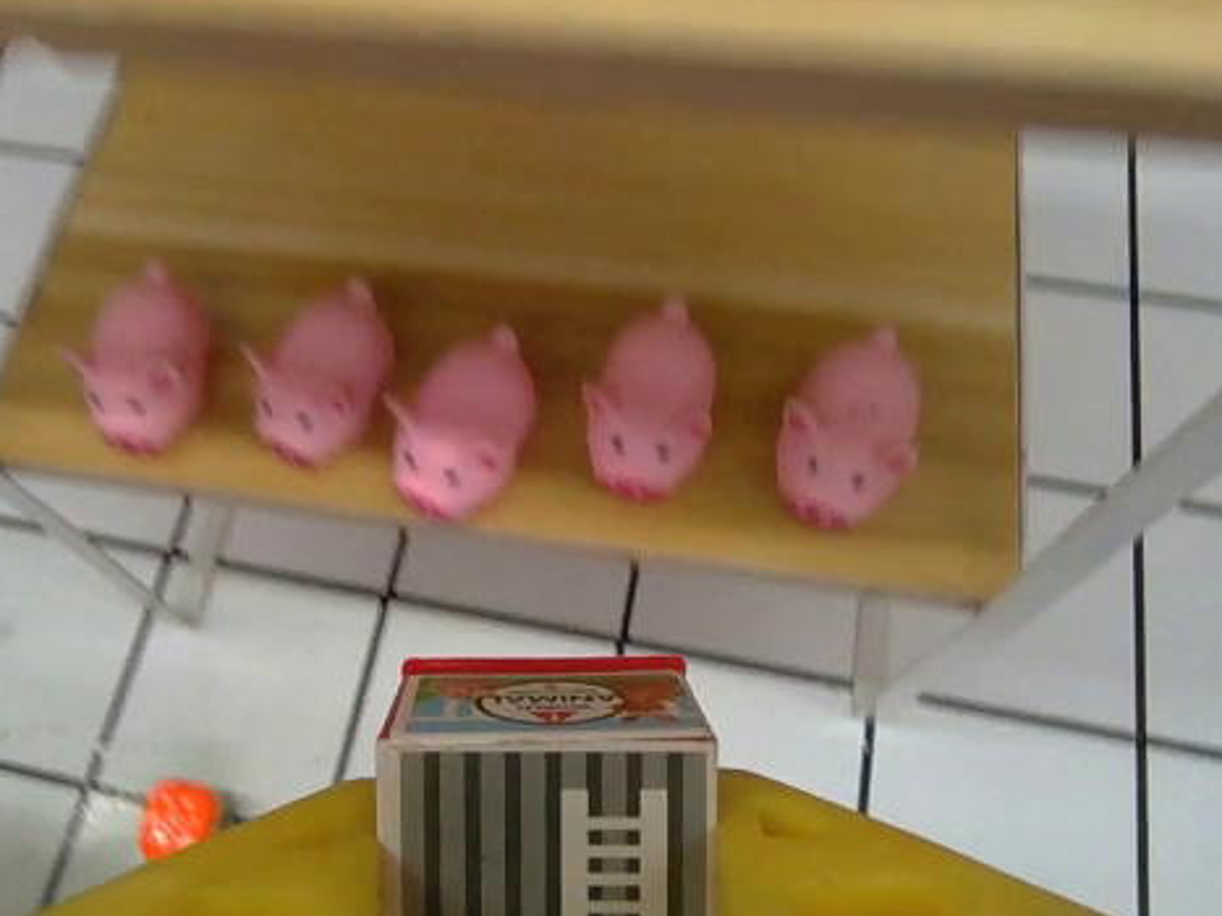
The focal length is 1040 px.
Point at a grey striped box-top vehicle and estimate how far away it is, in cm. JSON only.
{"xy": [548, 823], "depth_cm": 7.8}
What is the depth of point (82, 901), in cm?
6.9
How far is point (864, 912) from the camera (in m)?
0.070
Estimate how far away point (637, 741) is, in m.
0.078
